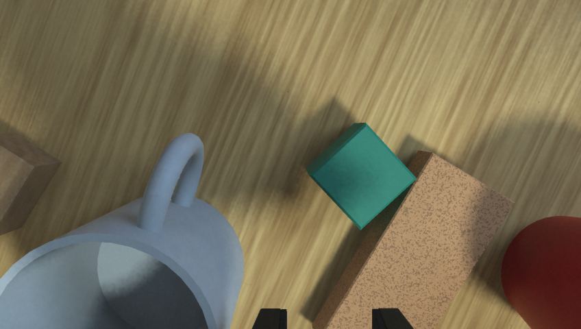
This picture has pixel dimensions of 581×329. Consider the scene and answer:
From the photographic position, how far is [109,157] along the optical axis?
0.23 m

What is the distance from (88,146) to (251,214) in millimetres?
95

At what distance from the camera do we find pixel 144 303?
9.19 inches

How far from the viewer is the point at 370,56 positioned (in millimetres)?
227

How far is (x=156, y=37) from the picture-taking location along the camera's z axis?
225 mm

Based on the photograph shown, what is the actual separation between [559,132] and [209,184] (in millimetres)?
194

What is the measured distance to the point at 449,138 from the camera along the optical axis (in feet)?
0.76

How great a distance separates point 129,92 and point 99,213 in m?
0.07

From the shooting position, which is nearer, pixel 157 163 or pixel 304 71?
pixel 157 163

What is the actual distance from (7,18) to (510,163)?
0.920ft

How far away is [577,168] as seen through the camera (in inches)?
9.23

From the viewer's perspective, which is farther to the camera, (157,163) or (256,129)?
(256,129)

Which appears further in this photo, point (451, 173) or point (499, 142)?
point (499, 142)

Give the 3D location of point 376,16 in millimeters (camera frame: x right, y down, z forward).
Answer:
(46, -79, 226)

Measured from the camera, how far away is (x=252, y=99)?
22.8cm

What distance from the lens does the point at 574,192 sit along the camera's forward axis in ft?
0.77

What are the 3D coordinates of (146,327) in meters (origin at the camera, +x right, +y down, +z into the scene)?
(-0.080, 0.090, 0.235)
